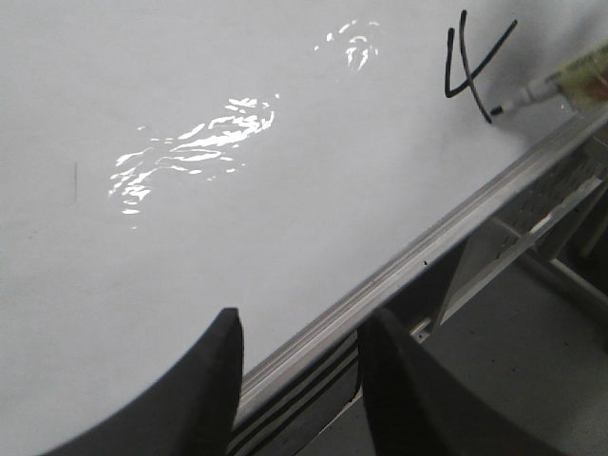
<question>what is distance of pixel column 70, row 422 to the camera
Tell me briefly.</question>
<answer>The range from the camera to pixel column 70, row 422 is 21.0 cm.</answer>
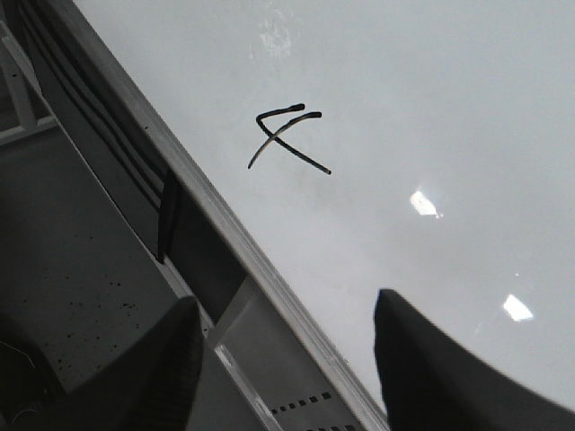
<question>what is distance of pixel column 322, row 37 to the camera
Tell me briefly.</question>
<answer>The range from the camera to pixel column 322, row 37 is 31.1 cm.</answer>
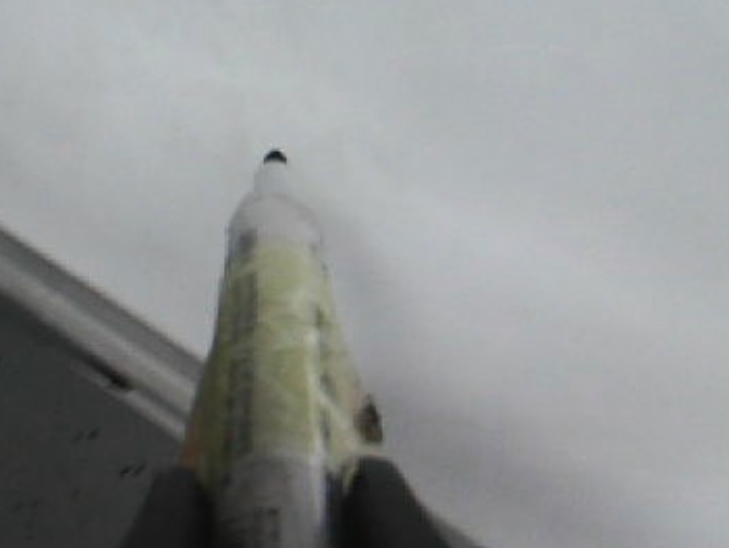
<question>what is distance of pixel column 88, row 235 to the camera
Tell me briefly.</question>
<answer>The range from the camera to pixel column 88, row 235 is 28.3 cm.</answer>
